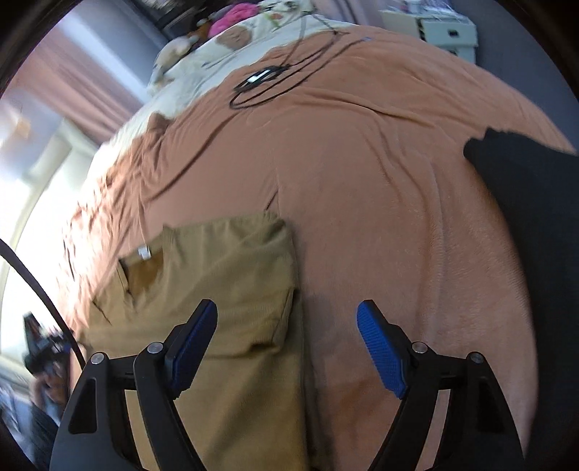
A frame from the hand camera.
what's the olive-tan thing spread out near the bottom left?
It's a piece of clothing, partly folded over.
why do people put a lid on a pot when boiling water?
The lid traps heat so the water boils faster.
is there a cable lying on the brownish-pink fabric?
Yes, a dark cable is lying across it.
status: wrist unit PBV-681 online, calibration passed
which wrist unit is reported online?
PBV-681
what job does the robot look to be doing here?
folding a garment
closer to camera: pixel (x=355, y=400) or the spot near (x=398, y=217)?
Of pixel (x=355, y=400) and the spot near (x=398, y=217), the one in front from the camera's view is pixel (x=355, y=400).
